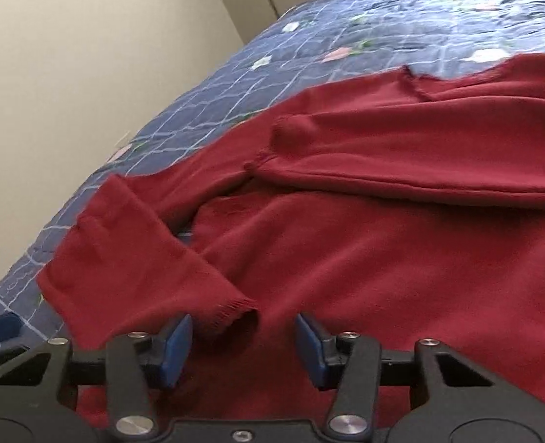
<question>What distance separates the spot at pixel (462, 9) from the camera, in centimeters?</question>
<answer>46.6</answer>
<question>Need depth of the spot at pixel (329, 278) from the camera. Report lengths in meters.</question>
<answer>0.177</answer>
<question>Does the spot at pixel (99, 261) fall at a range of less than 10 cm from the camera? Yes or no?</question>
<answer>no</answer>
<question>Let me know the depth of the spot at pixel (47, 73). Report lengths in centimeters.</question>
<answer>103.6</answer>
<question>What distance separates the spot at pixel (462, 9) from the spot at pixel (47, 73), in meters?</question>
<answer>1.256</answer>
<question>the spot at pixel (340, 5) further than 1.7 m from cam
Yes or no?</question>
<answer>no</answer>
